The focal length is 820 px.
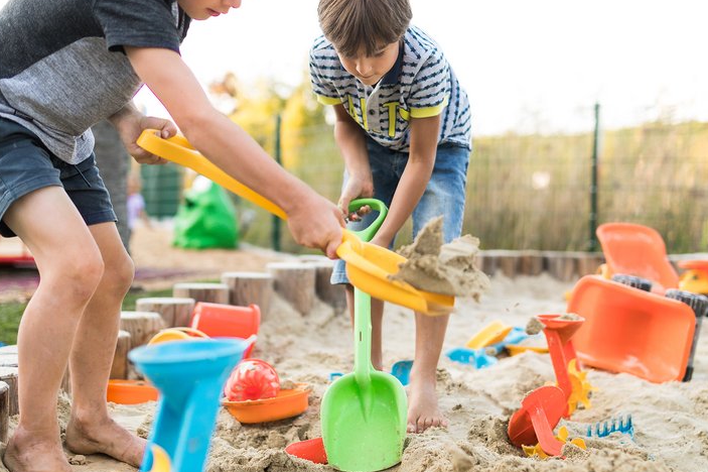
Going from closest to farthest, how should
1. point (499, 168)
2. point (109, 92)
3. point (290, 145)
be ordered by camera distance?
point (109, 92) < point (499, 168) < point (290, 145)

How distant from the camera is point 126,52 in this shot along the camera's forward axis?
1.49 metres

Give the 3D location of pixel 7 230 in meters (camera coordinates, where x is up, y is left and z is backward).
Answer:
(0.01, 0.70, -1.73)

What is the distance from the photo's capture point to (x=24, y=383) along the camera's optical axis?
5.47 ft

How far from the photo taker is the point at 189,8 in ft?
5.38

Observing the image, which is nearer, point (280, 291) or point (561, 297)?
point (280, 291)

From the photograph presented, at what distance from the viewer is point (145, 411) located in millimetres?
2379

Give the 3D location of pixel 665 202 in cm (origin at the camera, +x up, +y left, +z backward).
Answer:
(26, -238, -615)

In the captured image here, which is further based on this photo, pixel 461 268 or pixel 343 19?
pixel 343 19

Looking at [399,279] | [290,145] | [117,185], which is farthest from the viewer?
[290,145]

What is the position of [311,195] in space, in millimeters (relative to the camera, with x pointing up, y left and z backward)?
(67, 69, -1359)

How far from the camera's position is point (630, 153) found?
6293 mm

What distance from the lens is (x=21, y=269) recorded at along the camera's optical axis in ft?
20.1

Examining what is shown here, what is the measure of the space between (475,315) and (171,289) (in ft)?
5.77

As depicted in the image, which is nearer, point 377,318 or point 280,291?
point 377,318

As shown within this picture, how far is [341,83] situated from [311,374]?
0.99 meters

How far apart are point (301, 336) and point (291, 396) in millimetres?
1487

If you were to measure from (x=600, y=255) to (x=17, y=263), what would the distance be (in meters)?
4.24

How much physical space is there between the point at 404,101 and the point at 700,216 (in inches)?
179

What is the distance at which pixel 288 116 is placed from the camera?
45.6 ft

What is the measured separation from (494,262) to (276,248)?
319 centimetres

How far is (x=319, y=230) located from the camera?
1.35m

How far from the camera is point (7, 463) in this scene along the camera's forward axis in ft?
5.59
